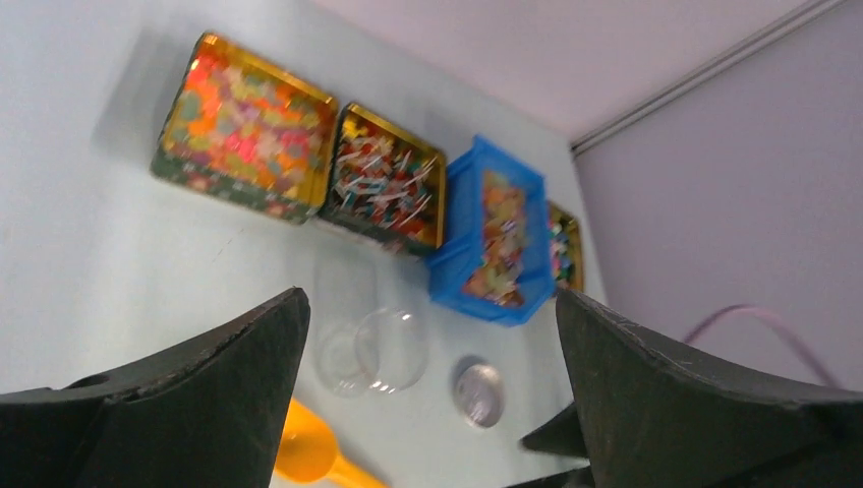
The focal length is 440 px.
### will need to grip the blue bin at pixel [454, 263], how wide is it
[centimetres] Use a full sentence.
Measured across, the blue bin at pixel [454, 263] comes to 16.4 centimetres.

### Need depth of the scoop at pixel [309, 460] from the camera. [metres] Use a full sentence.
The distance between the lens and the scoop at pixel [309, 460] is 0.417 metres.

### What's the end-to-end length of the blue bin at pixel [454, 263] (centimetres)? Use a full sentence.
From one end to the other, the blue bin at pixel [454, 263] is roughly 25.2 centimetres.

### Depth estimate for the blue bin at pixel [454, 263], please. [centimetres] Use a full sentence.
Looking through the camera, the blue bin at pixel [454, 263] is about 58.0 centimetres away.

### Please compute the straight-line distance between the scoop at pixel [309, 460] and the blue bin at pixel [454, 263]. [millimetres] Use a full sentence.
A string stretched from the scoop at pixel [309, 460] to the blue bin at pixel [454, 263] would measure 284 millimetres.

